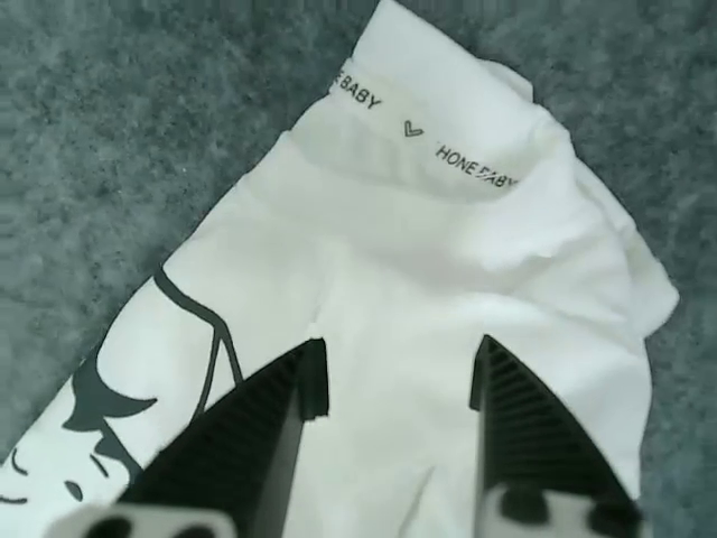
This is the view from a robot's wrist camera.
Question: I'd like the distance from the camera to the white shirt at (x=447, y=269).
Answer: Approximately 15.0 cm.

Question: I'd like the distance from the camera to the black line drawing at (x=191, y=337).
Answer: Approximately 15.9 cm.

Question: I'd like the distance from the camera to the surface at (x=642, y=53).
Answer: Approximately 15.2 cm.

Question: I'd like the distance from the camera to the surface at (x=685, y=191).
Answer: Approximately 16.1 cm.

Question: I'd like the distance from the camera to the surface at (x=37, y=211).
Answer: Approximately 17.0 cm.

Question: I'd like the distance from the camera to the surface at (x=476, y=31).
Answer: Approximately 15.2 cm.

